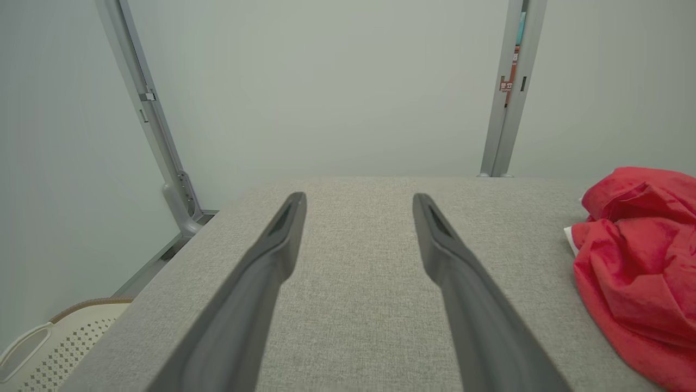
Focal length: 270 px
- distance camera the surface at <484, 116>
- 27.1 inches
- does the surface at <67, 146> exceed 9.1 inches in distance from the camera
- yep
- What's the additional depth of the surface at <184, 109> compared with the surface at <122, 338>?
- 21.3 inches
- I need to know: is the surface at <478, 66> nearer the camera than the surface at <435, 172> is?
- yep
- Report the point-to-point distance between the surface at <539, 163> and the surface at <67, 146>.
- 44.4 inches
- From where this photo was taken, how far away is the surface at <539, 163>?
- 28.5 inches
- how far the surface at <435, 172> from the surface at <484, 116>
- 7.7 inches
